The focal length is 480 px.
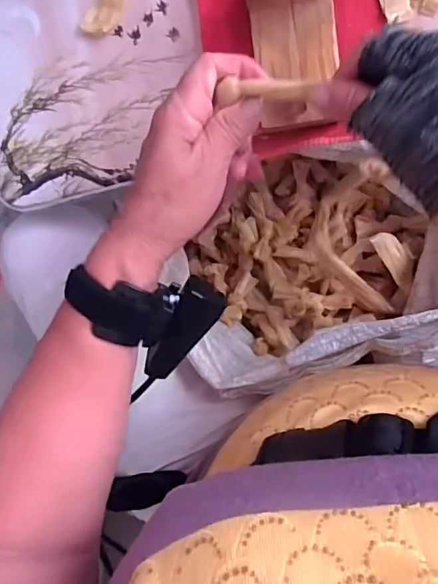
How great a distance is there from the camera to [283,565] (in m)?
0.184

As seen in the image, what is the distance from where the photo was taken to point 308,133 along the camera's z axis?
347 millimetres

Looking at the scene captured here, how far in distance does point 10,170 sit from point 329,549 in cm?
37.7

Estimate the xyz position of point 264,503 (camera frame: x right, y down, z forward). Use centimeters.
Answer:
(2.0, 8.9, 21.2)

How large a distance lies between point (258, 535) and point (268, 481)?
0.032 m

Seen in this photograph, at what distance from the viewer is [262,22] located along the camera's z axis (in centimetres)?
33.9

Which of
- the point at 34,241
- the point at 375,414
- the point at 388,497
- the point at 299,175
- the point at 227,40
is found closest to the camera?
the point at 388,497

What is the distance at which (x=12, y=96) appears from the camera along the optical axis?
41.3 centimetres

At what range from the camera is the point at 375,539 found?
188 millimetres

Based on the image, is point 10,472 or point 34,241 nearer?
point 10,472

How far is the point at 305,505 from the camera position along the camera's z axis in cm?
20.7

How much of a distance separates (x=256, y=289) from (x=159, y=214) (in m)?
0.254

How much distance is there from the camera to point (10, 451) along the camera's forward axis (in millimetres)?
283

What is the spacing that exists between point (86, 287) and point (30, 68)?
233 mm

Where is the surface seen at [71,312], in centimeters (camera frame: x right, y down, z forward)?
(-8.4, 1.1, 29.0)

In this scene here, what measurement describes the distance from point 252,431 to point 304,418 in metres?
0.038

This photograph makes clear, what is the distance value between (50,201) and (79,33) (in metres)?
0.139

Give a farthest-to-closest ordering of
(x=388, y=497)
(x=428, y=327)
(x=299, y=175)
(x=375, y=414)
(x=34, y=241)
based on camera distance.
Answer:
1. (x=299, y=175)
2. (x=34, y=241)
3. (x=428, y=327)
4. (x=375, y=414)
5. (x=388, y=497)

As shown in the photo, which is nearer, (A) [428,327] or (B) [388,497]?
(B) [388,497]

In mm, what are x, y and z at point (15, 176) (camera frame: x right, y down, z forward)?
(-171, -99, 419)

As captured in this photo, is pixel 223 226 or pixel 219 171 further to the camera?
pixel 223 226

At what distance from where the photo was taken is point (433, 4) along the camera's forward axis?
12.77 inches

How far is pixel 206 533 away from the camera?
0.206m
